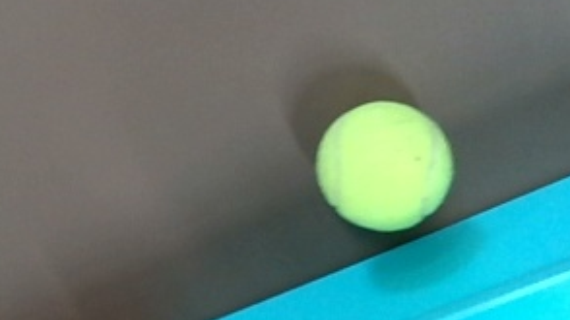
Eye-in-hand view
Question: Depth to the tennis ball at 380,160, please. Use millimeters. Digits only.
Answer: 379

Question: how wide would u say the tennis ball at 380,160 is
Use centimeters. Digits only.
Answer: 6.7

